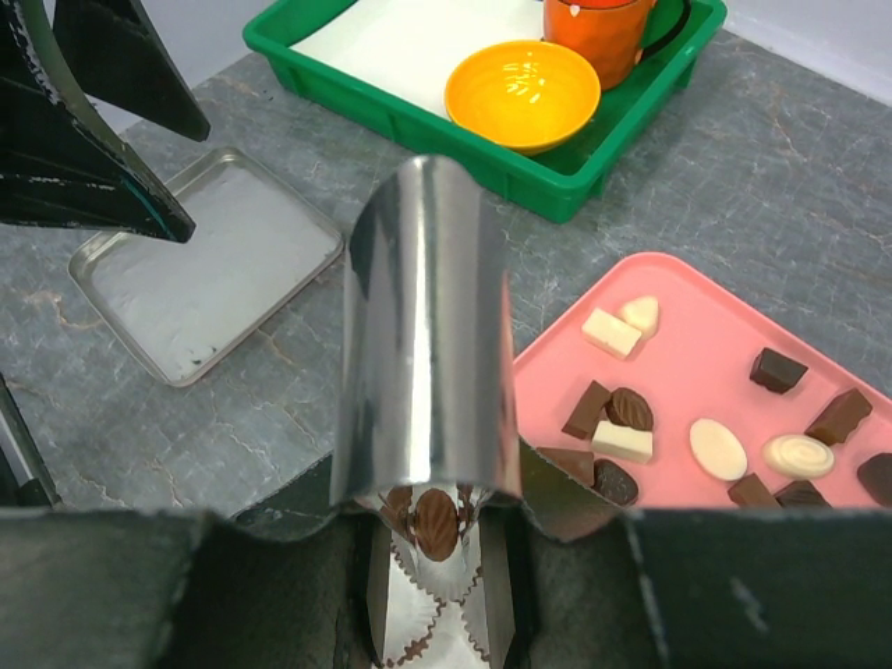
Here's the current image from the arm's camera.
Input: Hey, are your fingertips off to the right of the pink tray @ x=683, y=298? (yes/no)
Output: No.
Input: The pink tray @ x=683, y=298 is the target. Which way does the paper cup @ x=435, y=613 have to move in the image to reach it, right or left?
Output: Right.
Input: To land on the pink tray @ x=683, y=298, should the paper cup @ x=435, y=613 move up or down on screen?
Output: Up.
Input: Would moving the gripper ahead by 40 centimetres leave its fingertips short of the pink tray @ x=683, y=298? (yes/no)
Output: No.
